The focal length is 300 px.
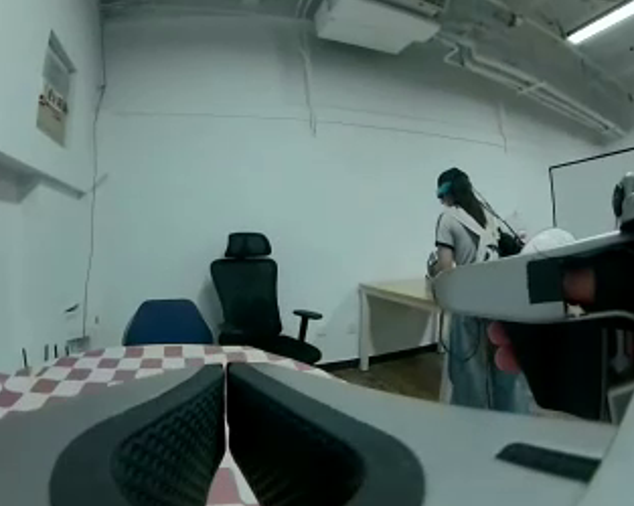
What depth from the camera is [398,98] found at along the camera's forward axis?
2.648 m

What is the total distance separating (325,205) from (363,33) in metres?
1.346

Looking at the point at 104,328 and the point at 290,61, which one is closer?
the point at 104,328

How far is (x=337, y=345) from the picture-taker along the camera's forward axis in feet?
8.361

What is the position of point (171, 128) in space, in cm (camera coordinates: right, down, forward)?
(-93.9, -84.2, 177.3)

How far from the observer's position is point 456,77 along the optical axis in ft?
9.925

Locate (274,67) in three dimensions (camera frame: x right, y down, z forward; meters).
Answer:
(-0.254, -1.405, 2.088)

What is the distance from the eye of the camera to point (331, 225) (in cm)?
240.8

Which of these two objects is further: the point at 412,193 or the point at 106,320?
the point at 412,193

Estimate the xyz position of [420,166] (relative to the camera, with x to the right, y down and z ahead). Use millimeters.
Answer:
(954, -753, 2794)

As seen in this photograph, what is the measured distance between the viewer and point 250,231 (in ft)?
6.887

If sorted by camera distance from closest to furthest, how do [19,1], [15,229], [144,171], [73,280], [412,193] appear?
[19,1] → [15,229] → [73,280] → [144,171] → [412,193]

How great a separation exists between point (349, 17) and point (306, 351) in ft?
7.318

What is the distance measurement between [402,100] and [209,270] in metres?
2.239

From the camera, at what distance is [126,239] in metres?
1.688

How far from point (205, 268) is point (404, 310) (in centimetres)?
180.1

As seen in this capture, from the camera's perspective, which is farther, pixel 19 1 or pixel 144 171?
pixel 144 171

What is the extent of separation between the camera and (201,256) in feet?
6.383

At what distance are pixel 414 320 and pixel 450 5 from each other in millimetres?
2718

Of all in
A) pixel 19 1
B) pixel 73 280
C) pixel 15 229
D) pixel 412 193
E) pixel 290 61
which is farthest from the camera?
pixel 412 193

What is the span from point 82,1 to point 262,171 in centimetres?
160.9

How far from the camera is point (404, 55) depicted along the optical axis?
267.8cm

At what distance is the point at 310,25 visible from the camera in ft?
7.239
